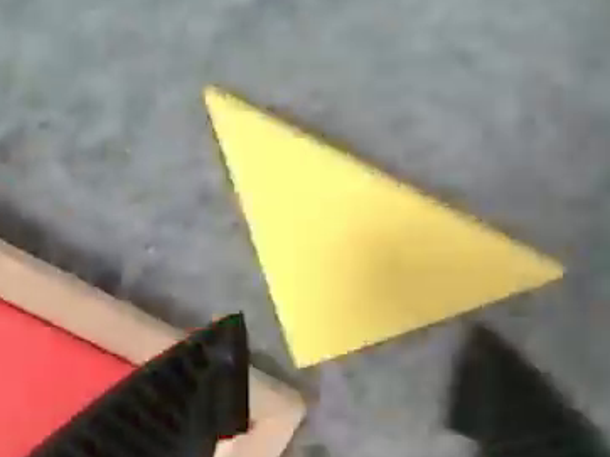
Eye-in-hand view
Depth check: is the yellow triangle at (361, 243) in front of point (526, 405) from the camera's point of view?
nope
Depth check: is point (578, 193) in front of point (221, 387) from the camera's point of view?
nope
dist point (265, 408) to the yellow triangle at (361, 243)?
4.7 centimetres
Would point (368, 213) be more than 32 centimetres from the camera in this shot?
nope
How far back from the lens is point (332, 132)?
19.6 centimetres
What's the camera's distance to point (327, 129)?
19.5 centimetres
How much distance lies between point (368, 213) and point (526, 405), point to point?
9.0 centimetres
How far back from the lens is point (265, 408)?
18.8 centimetres
